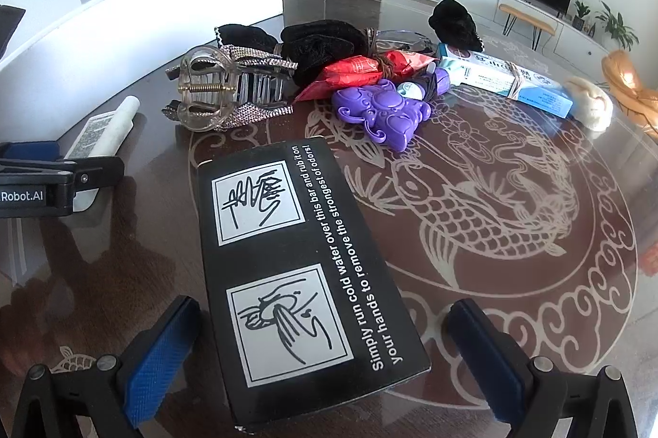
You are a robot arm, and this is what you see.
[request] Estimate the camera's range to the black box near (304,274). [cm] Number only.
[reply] 8.6
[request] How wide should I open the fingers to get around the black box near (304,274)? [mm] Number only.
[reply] 54
